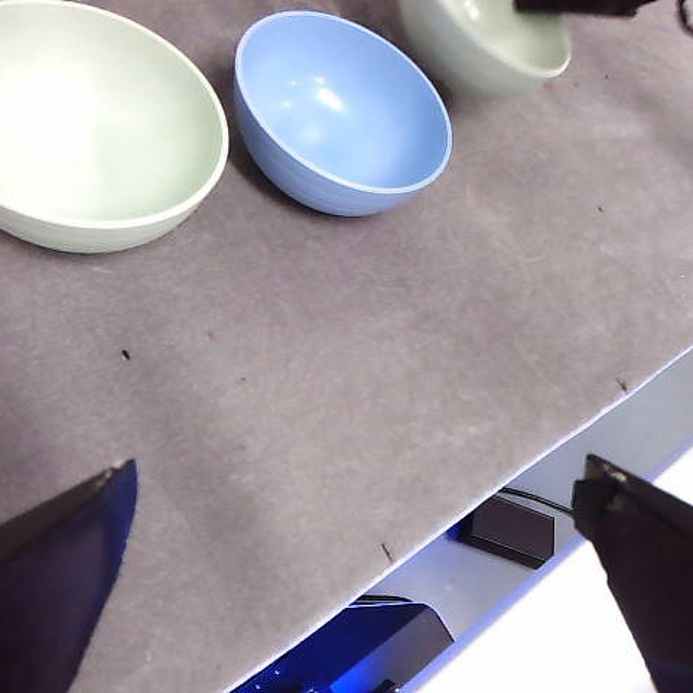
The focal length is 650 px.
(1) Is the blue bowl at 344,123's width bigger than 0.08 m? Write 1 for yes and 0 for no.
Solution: 1
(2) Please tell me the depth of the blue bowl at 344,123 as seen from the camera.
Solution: Approximately 44.1 cm.
